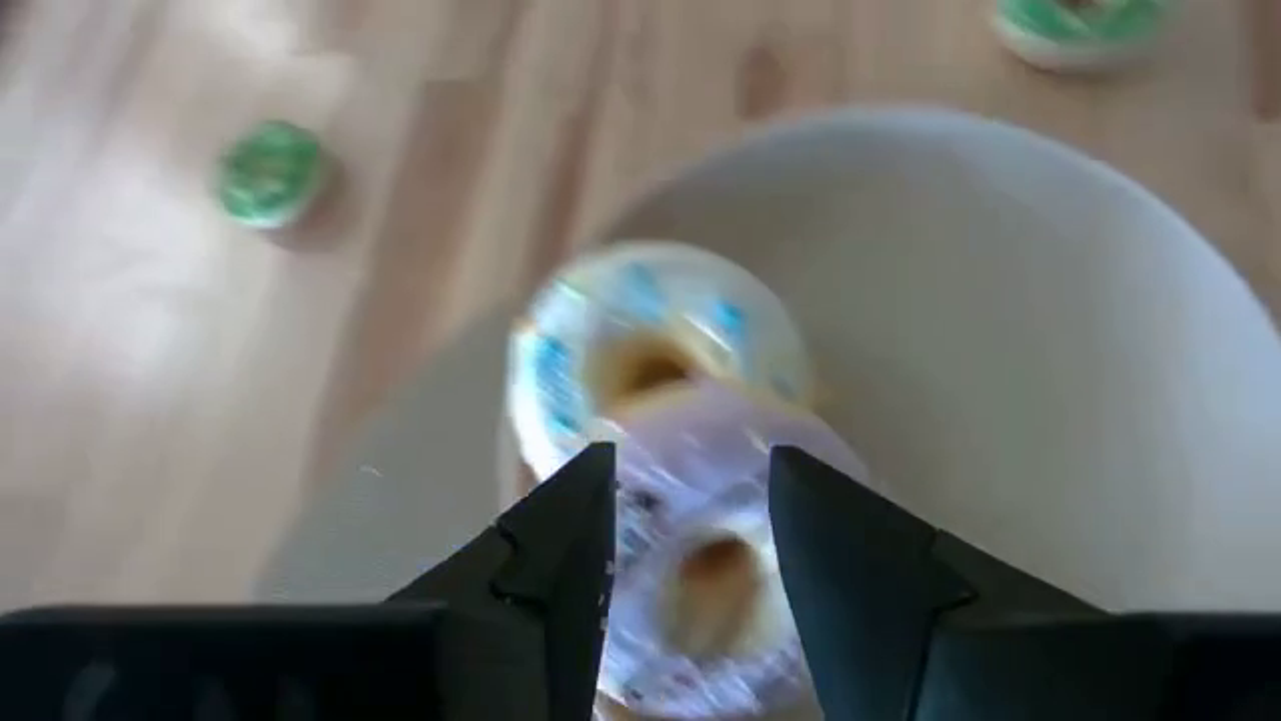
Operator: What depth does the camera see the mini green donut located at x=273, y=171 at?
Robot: Around 26.9 cm
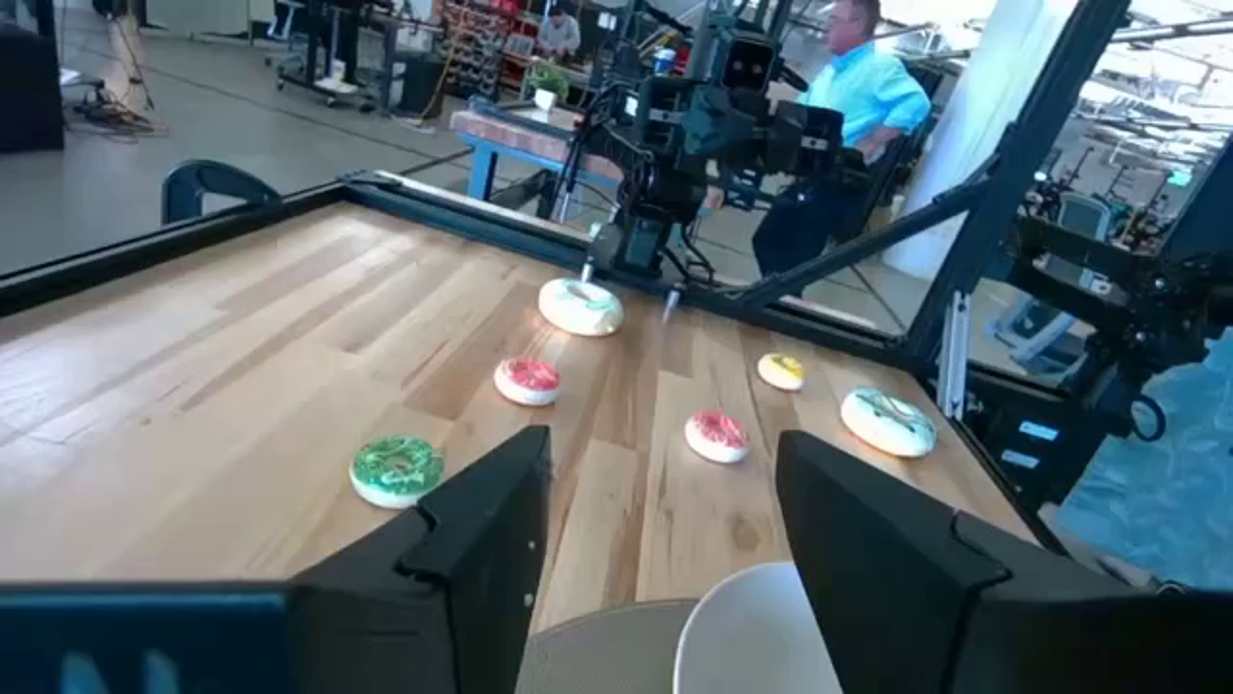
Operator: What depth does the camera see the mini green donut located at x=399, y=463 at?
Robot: Around 33.5 cm
